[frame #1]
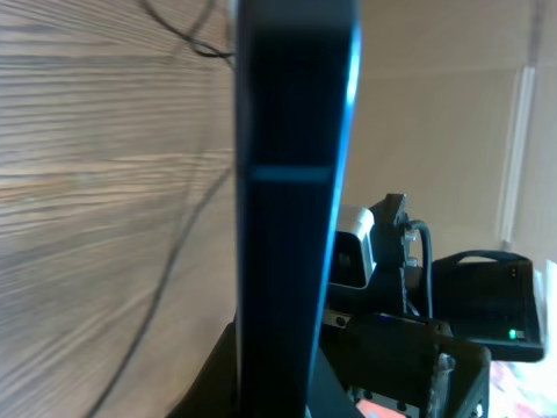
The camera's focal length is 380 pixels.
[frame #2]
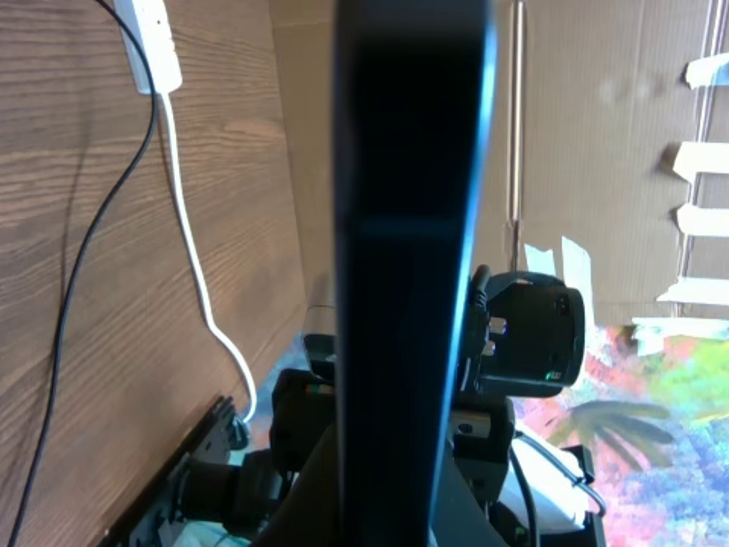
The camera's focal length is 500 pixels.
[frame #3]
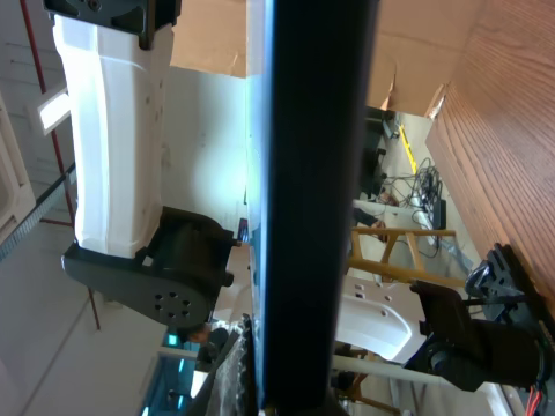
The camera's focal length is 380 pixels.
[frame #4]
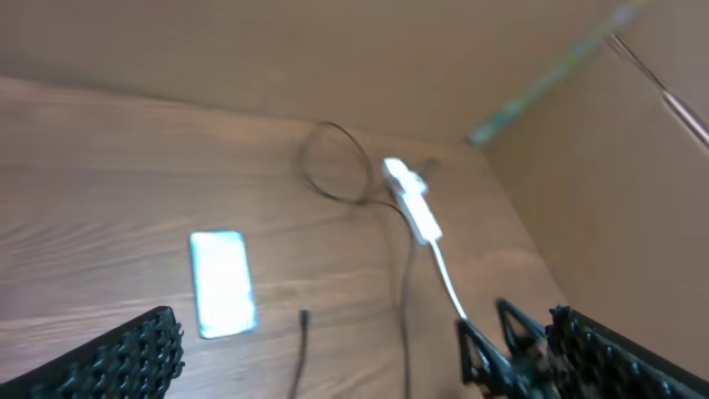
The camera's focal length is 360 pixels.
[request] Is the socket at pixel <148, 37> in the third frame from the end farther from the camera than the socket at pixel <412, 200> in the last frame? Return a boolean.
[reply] false
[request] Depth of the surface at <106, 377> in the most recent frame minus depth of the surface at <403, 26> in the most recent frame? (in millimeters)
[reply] -616 millimeters
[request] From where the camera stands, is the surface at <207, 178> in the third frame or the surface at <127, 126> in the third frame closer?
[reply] the surface at <127, 126> in the third frame
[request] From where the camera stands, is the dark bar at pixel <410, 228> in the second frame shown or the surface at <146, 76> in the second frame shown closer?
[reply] the dark bar at pixel <410, 228> in the second frame shown
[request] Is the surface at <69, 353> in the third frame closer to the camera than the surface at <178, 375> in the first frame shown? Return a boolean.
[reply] false
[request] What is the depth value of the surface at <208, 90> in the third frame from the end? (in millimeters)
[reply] 686 millimeters
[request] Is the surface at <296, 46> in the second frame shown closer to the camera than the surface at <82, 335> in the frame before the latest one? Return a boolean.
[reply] true
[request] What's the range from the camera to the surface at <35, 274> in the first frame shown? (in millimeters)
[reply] 326 millimeters
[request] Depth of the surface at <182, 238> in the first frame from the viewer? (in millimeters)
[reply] 512 millimeters
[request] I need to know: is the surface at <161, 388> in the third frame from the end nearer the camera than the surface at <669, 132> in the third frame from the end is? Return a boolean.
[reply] true
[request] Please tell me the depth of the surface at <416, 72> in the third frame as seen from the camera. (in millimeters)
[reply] 732 millimeters
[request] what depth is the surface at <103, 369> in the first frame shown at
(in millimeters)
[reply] 406 millimeters
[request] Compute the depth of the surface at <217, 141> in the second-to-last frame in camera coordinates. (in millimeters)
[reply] 4241 millimeters
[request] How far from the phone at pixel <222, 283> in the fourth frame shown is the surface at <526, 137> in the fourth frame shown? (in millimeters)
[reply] 942 millimeters
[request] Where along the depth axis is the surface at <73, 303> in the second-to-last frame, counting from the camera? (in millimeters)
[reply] 4604 millimeters
